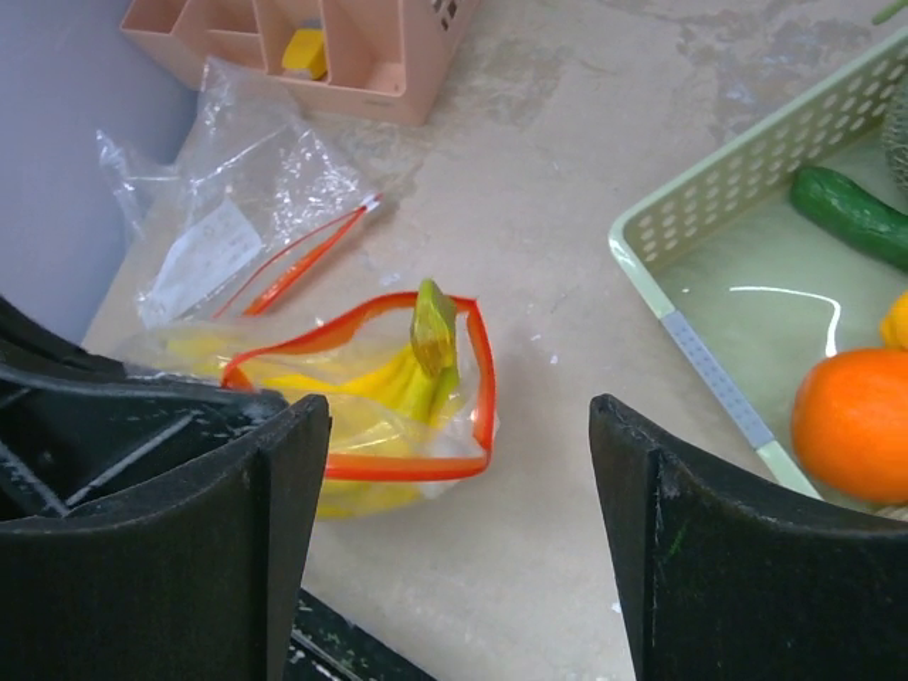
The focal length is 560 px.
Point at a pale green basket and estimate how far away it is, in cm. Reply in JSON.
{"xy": [837, 112], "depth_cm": 31.9}
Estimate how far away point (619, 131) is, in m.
0.425
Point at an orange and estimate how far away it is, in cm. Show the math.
Position in the image: (849, 414)
Endpoints: (849, 352), (849, 494)
Apparent size = 494 - 352 = 142 px
Actual size ≈ 7.2 cm
Depth = focal length × actual size / apparent size = 560 × 7.2 / 142 = 28.4 cm
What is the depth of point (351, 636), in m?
0.398
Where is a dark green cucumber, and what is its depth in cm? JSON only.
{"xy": [825, 195], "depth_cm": 33.4}
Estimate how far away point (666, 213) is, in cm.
32.8
